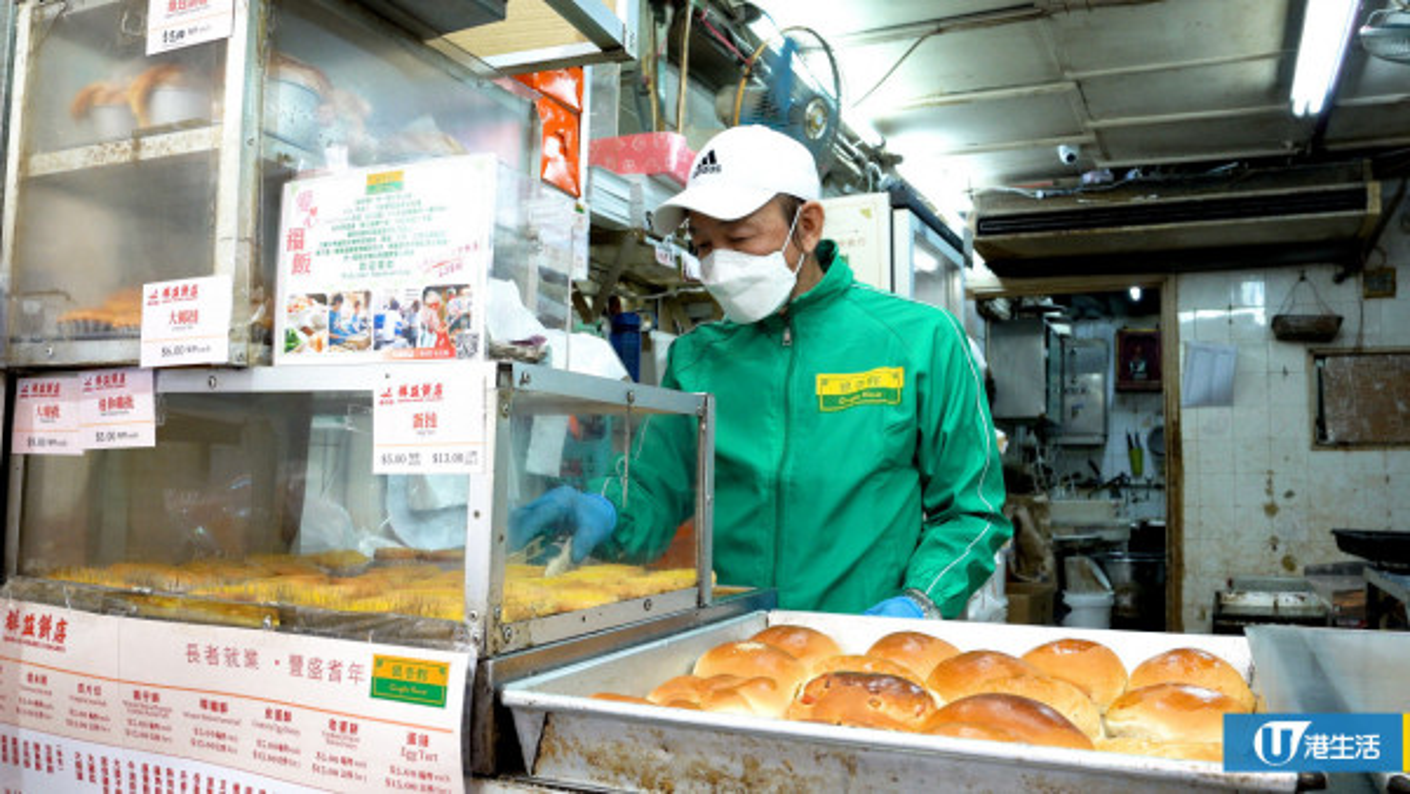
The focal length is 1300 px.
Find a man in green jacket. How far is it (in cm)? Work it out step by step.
Pixel: (807, 414)
Edge pixels: (703, 151), (887, 611)
Apparent size = sqrt((887 - 703)**2 + (611 - 151)**2) = 495 px
Actual size ~ 67.8 cm
Distance from the camera = focal length * actual size / apparent size = 1300 * 67.8 / 495 = 178.1 cm
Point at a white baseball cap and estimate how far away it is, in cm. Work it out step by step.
Pixel: (741, 177)
Edge pixels: (652, 217), (811, 153)
Apparent size = sqrt((811 - 652)**2 + (217 - 153)**2) = 171 px
Actual size ~ 22.9 cm
Distance from the camera = focal length * actual size / apparent size = 1300 * 22.9 / 171 = 174.1 cm
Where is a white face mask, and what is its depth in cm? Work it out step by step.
Pixel: (750, 280)
Edge pixels: (708, 290), (802, 264)
Apparent size = sqrt((802 - 708)**2 + (290 - 264)**2) = 98 px
Actual size ~ 13.2 cm
Distance from the camera = focal length * actual size / apparent size = 1300 * 13.2 / 98 = 175.1 cm
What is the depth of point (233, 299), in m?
1.222
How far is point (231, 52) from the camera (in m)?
1.258
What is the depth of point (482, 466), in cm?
110.5
